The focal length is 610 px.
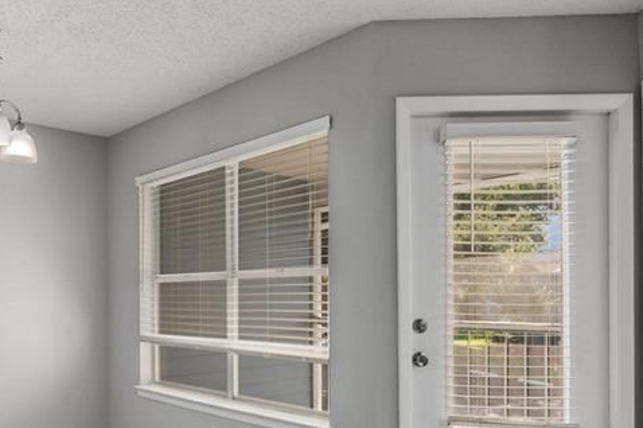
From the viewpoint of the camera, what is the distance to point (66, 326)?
4.37 metres

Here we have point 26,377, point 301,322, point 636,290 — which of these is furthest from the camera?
point 26,377

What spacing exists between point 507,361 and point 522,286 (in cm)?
35

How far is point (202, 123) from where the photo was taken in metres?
3.99

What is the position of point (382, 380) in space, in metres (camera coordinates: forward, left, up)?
(2.82, -0.28, -0.78)

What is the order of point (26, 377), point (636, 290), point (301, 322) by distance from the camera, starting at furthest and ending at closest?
point (26, 377), point (301, 322), point (636, 290)

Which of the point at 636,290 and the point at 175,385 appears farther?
the point at 175,385

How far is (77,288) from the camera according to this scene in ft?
14.7

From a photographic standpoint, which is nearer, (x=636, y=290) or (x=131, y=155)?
(x=636, y=290)

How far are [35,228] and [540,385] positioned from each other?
11.3ft

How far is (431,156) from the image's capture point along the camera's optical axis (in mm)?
2981

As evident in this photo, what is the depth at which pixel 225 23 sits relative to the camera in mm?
2982

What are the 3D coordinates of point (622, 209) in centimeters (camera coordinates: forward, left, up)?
(287, -131, 0)

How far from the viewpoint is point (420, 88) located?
9.83ft

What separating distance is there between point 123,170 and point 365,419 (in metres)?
2.80

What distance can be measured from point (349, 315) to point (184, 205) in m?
1.71

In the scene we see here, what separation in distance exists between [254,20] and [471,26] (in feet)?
3.25

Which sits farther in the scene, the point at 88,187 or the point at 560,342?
the point at 88,187

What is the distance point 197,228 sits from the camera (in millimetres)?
4085

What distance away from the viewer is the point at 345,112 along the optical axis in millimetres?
3120

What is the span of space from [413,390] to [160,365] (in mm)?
2209

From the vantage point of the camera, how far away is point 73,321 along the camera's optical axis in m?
4.41

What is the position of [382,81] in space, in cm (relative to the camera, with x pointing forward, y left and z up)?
(301, -27, 60)
